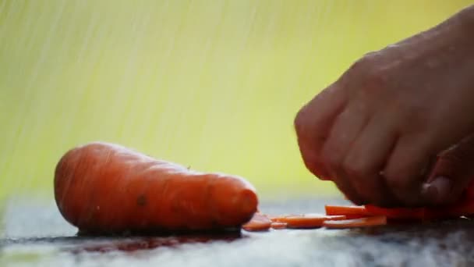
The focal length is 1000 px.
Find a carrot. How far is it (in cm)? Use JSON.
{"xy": [146, 194], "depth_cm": 53.7}
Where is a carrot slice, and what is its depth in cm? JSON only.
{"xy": [309, 220], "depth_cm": 52.2}
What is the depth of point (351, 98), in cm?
46.9
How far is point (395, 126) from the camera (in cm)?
45.2
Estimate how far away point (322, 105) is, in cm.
47.6
